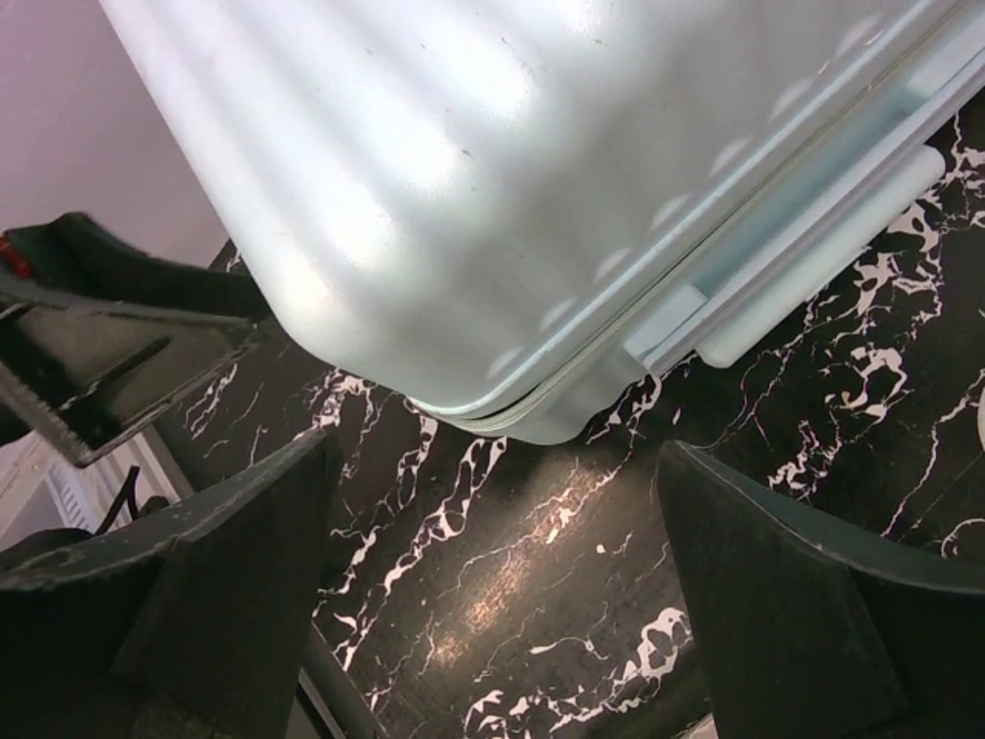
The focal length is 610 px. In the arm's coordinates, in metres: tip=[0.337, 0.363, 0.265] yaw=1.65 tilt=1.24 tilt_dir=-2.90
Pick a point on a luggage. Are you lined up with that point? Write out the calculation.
Luggage: pixel (497, 207)
Spot straight below the gripper: (670, 528)
Error right in the picture ≈ -0.005 m
Error up in the picture ≈ 0.081 m
Picture right, in the arm's axes = (cos(yaw), sin(yaw)) = (cos(1.65), sin(1.65)) = (-0.079, 0.997)
Picture up, in the arm's axes = (-sin(yaw), cos(yaw)) = (-0.997, -0.079)
Move = error right · picture right + error up · picture up = -0.005 · (-0.079, 0.997) + 0.081 · (-0.997, -0.079) = (-0.080, -0.011) m
Target = tip + move = (0.337, 0.363) + (-0.080, -0.011) = (0.257, 0.352) m
Distance to move = √((-0.080)² + (-0.011)²) = 0.081 m
Lined up (within 0.02 m)? 0.081 ≥ 0.02, so no
